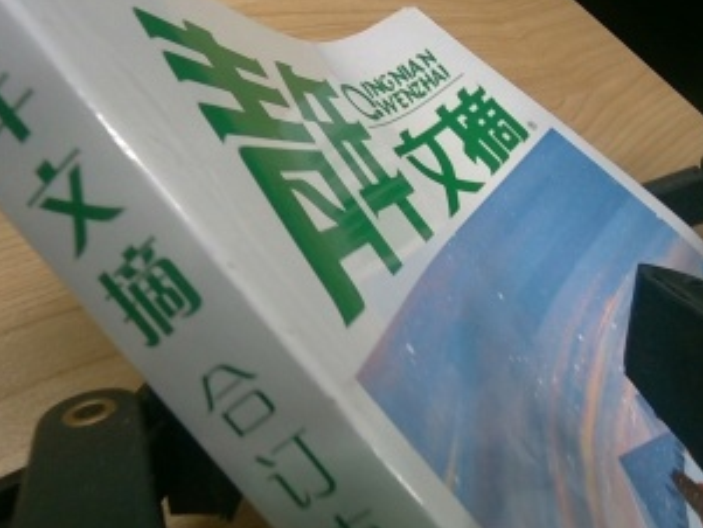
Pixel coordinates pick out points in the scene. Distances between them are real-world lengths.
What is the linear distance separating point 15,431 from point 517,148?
0.556 ft

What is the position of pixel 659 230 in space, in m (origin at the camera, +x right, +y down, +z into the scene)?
(0.119, -0.013, 0.183)

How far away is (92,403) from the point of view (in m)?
0.071

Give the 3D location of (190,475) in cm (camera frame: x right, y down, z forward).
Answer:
(-2.2, 3.0, 7.3)

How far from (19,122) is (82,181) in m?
0.010

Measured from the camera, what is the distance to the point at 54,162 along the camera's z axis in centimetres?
6.5

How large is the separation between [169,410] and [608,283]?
14.6 cm

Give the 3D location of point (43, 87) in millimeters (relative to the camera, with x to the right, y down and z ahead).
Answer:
(-36, -21, 64)

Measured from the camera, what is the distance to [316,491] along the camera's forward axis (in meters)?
0.065

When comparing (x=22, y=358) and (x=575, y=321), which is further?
(x=575, y=321)

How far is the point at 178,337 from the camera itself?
0.065m

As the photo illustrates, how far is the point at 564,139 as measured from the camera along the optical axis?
19.6 centimetres

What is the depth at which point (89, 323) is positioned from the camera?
0.405 ft

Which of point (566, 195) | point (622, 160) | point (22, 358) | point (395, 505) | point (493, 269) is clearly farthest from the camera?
point (622, 160)

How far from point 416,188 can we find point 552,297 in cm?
5.6

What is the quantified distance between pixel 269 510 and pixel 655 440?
0.123 metres

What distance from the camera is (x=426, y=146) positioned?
171mm

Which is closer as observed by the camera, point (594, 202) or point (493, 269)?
point (493, 269)

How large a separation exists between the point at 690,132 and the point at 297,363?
346 mm

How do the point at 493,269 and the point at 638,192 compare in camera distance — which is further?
the point at 638,192

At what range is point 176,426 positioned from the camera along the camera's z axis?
0.073 metres

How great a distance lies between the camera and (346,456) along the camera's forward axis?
0.208 feet

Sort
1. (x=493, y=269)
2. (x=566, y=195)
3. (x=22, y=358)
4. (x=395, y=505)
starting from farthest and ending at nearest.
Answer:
(x=566, y=195)
(x=493, y=269)
(x=22, y=358)
(x=395, y=505)
